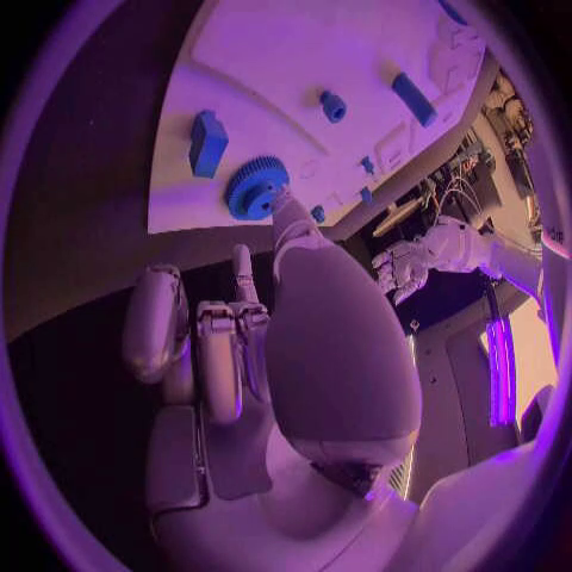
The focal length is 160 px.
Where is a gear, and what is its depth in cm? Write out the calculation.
Pixel: (255, 187)
Edge pixels: (237, 218), (273, 156)
Apparent span = √((273 − 237)² + (218 − 156)²) = 72 px
True span ≈ 5.4 cm
Depth = focal length × true span ÷ apparent span = 160 × 5.4 ÷ 72 = 12.0 cm
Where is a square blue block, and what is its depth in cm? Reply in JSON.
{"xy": [205, 142], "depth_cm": 5.9}
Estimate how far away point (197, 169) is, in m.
0.068
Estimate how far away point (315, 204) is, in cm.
23.8
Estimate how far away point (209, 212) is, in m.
0.137
